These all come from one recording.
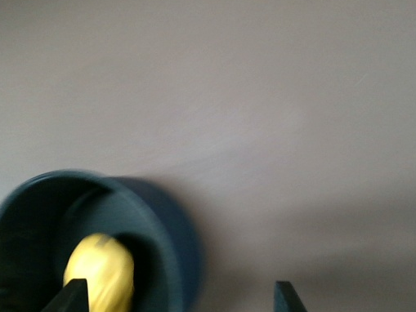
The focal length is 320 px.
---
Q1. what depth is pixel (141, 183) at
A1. About 29.9 centimeters.

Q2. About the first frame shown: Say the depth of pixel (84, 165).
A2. About 32.9 centimeters.

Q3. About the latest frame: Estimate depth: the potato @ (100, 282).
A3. About 25.5 centimeters.

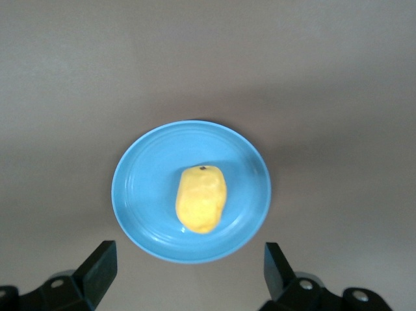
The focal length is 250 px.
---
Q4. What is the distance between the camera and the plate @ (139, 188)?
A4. About 32.3 centimeters.

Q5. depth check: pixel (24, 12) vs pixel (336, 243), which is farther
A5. Pixel (336, 243).

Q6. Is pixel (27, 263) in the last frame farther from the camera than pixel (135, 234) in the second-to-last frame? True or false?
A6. True.

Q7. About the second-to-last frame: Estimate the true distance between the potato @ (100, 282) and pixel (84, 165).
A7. About 12.7 centimeters.

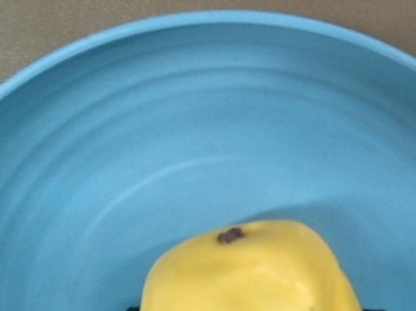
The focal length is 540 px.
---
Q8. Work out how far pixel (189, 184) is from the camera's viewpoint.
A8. About 16.3 centimeters.

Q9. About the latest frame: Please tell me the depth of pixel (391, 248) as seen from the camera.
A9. About 15.5 centimeters.

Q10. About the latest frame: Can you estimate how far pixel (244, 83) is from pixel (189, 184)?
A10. About 3.6 centimeters.

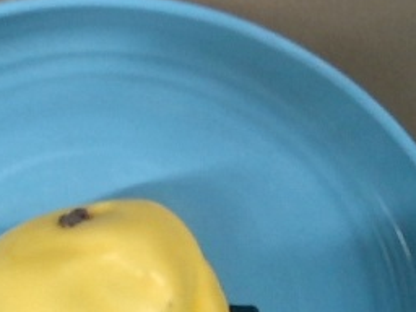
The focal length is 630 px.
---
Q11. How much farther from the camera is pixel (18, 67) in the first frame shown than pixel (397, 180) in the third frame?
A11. 21.4 centimeters.

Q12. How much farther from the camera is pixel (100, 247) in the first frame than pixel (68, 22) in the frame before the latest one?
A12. 9.8 centimeters.

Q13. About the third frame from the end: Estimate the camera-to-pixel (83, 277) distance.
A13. About 11.3 centimeters.

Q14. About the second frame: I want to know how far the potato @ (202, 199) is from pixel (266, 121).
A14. About 12.4 centimeters.

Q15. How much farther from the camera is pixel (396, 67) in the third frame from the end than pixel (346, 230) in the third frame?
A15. 14.7 centimeters.

